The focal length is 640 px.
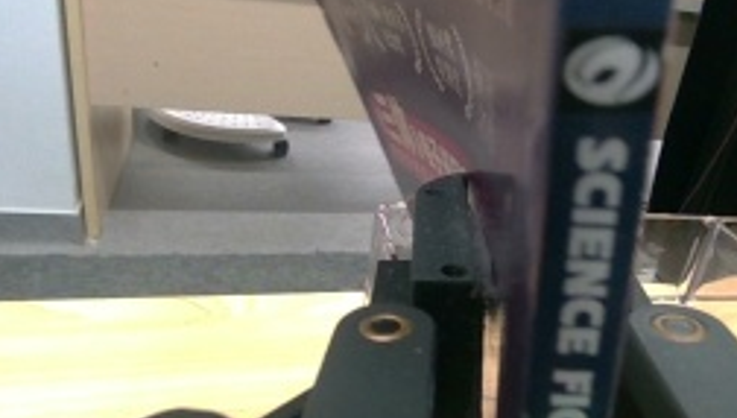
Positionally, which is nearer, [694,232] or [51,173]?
[694,232]

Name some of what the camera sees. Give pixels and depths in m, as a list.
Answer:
- book (592, 206): 0.049 m

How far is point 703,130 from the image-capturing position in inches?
53.43

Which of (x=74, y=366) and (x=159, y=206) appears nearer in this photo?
(x=74, y=366)

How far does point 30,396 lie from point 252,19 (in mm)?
1140

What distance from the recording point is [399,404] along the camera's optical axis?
62 mm

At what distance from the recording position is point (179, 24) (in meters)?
1.338

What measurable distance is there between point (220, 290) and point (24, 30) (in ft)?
2.097

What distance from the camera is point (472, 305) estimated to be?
81 mm

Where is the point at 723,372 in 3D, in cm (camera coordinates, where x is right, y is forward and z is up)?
(3.7, 6.3, -1.7)

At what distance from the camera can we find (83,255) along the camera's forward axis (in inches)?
57.69

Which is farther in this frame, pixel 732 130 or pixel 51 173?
pixel 51 173

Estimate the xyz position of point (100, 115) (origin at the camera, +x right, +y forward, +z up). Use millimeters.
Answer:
(-617, 1538, 219)

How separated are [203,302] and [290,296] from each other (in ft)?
0.179

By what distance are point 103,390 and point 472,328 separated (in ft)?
1.010

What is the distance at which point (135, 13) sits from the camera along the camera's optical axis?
131.5 cm

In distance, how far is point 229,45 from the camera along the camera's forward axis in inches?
54.24

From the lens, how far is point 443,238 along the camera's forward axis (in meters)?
0.092
